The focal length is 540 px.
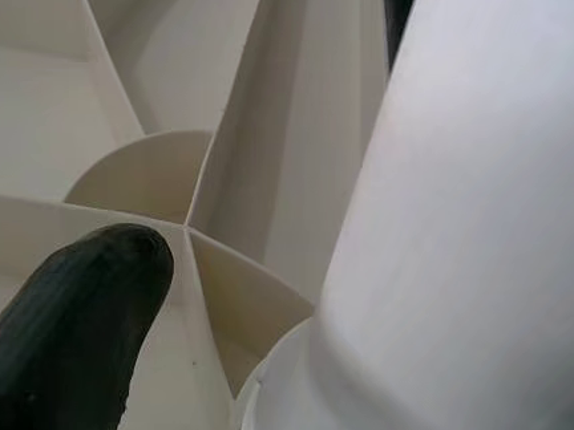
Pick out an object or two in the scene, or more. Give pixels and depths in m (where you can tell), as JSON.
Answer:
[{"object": "tabletop", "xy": [53, 96]}, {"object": "round leg", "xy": [504, 203], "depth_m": 0.063}]

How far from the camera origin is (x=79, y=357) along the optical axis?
67 millimetres

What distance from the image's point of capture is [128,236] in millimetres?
88

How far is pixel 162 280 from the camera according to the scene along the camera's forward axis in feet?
0.303

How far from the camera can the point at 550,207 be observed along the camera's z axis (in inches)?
2.36

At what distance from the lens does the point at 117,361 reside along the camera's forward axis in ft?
0.254

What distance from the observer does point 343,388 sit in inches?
2.98

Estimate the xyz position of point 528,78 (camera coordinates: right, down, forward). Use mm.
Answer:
(26, -15, 58)

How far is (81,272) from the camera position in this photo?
74 mm

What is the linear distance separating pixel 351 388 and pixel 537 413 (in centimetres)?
2.4

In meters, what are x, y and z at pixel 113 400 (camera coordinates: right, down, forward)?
(-0.025, 0.026, 0.078)

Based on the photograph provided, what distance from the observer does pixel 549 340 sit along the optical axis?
0.218 feet
